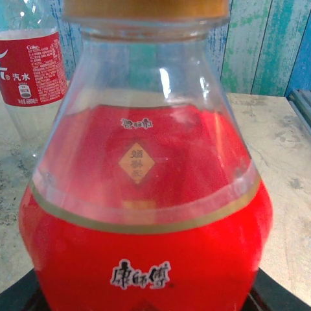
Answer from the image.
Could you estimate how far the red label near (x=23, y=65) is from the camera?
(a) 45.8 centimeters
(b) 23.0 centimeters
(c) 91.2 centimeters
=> b
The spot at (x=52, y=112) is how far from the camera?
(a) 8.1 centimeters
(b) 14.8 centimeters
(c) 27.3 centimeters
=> c
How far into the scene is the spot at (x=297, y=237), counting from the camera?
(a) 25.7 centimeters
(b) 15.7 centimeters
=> a
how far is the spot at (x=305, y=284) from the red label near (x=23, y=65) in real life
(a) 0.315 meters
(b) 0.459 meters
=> a
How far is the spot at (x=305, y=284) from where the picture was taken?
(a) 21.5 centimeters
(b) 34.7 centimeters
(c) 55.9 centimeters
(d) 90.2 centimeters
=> a
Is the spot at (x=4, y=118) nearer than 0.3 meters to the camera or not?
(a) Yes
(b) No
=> b
